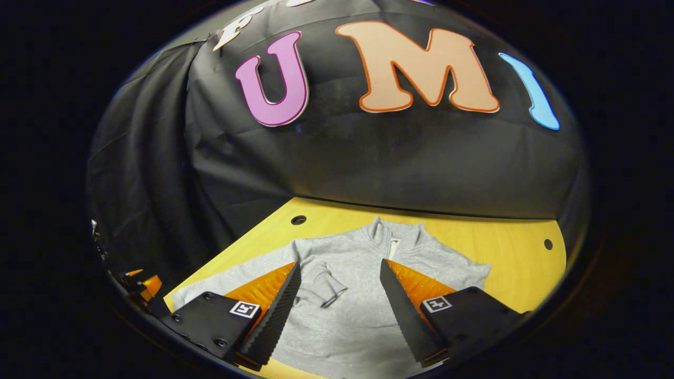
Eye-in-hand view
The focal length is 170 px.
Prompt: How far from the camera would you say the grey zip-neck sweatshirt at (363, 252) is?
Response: approx. 16 in

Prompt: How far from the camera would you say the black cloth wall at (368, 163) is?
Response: approx. 18 in

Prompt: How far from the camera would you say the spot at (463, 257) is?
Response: approx. 11 in

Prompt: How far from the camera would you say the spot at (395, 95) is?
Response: approx. 13 in

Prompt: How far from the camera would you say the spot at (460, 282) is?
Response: approx. 9 in

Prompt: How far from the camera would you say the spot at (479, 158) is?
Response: approx. 12 in

